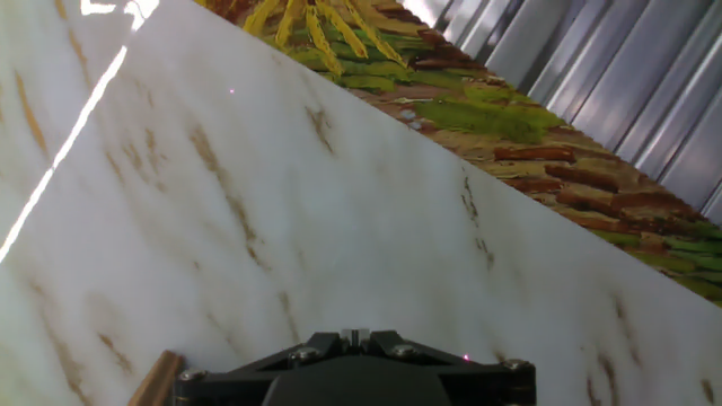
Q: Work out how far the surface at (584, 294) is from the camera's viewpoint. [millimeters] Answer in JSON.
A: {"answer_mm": 390}
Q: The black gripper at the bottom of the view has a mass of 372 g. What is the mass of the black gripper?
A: The black gripper has a mass of 372 g.
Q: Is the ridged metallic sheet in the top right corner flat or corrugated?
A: It is corrugated, with parallel ridges running along it.
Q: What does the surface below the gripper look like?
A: It is a glossy white, marble-look surface with brownish veins.
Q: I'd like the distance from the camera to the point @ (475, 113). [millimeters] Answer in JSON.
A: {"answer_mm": 394}
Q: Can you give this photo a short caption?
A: Gripper above a marbled surface beside a painting
